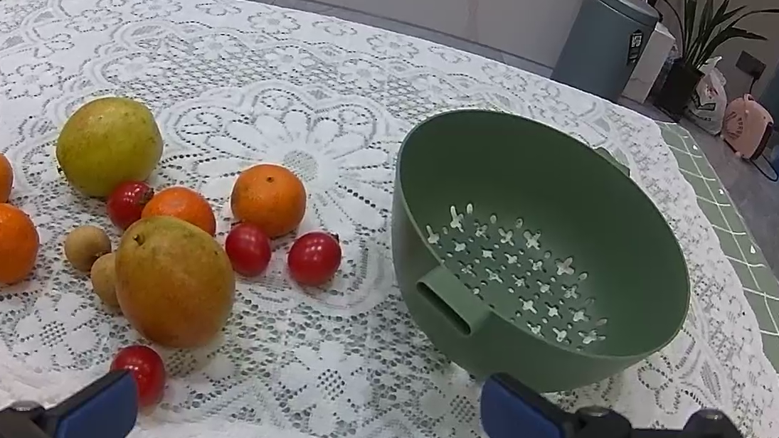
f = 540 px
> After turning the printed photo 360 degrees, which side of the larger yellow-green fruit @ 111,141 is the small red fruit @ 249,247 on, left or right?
right
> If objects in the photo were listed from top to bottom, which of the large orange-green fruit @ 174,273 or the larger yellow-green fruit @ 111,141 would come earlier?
the larger yellow-green fruit
